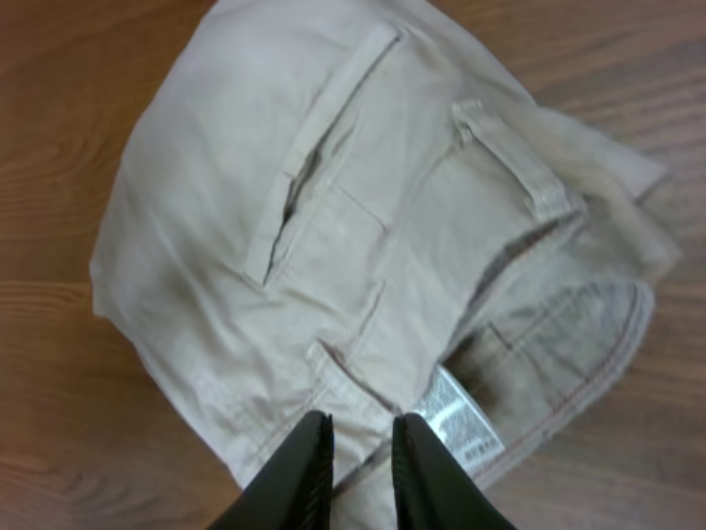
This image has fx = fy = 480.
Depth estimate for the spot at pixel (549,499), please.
~234 mm.

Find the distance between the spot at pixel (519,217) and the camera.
~140 mm.

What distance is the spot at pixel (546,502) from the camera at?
~235 mm.

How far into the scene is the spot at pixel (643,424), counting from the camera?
~216 mm.

